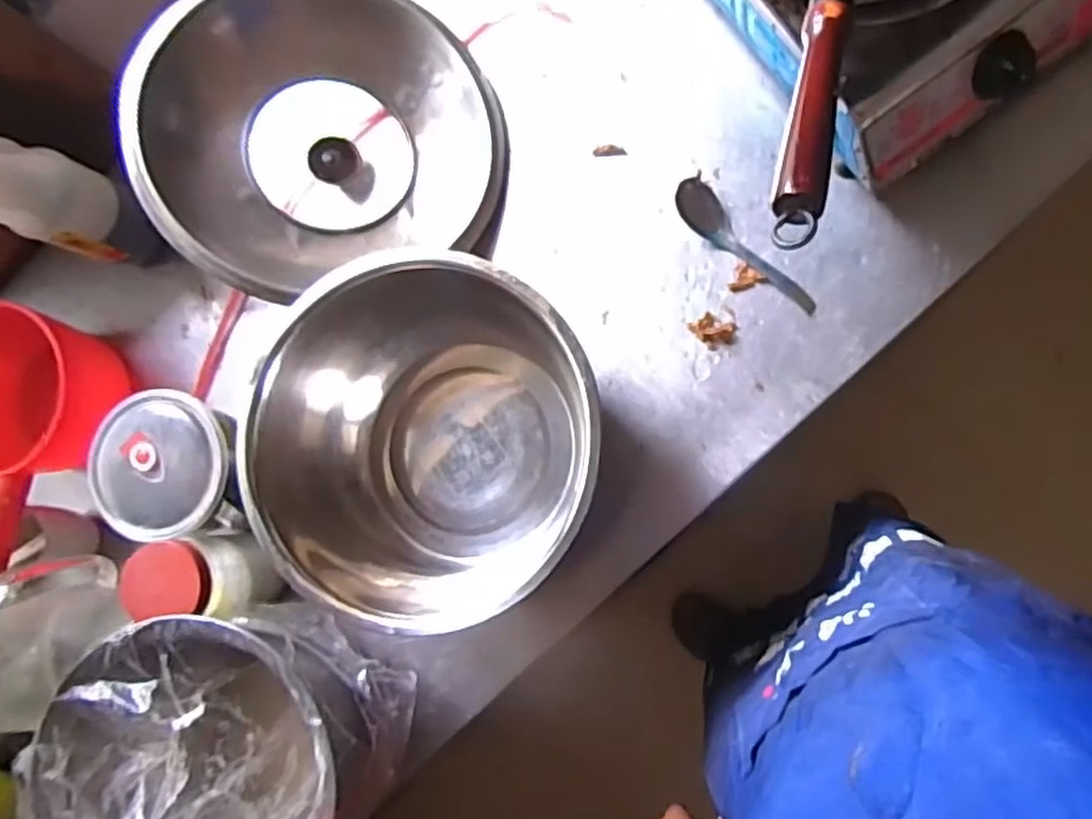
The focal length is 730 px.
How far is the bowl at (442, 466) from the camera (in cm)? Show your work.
Opposite edges: (417, 253), (417, 636)
Real size across the line of sight ≈ 36.6 cm
Size in the image = 636 - 253 = 383 px
Distance from the camera = focal length * real size / size in the image = 730 * 36.6 / 383 = 69.8 cm
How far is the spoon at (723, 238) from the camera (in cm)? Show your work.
Opposite edges: (685, 178), (810, 316)
Real size across the line of sight ≈ 18.4 cm
Size in the image = sqrt((810 - 685)^2 + (316 - 178)^2) = 186 px
Distance from the camera = focal length * real size / size in the image = 730 * 18.4 / 186 = 72.2 cm
